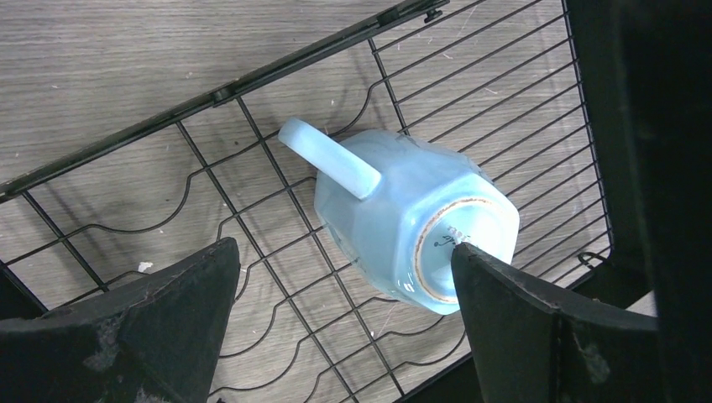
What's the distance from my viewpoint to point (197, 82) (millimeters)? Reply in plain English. The camera is separated from point (197, 82) by 228 mm.
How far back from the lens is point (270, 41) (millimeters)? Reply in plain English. The camera sees point (270, 41) at a depth of 234 mm.
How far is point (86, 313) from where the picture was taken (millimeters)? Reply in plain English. Point (86, 313) sits 74 mm from the camera.
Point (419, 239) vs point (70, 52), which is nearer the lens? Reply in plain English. Looking at point (419, 239) and point (70, 52), the camera sits closer to point (419, 239).
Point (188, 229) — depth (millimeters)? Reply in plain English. Judging by eye, point (188, 229) is 247 mm from the camera.
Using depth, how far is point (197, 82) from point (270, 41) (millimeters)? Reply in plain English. Between point (197, 82) and point (270, 41), the distance is 54 mm.
